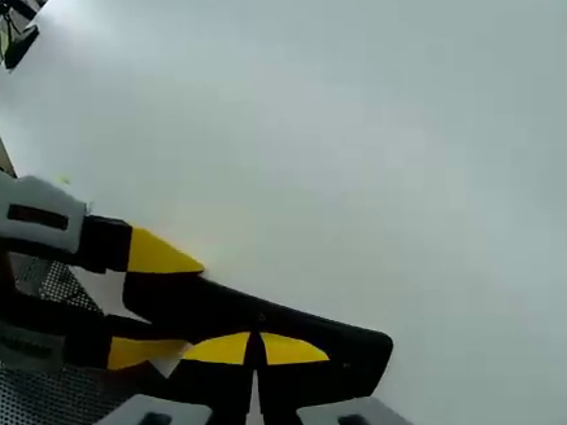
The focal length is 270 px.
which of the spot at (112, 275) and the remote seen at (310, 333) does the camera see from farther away spot at (112, 275)
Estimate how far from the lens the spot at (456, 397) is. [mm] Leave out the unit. 111
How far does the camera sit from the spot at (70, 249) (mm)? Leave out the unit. 80
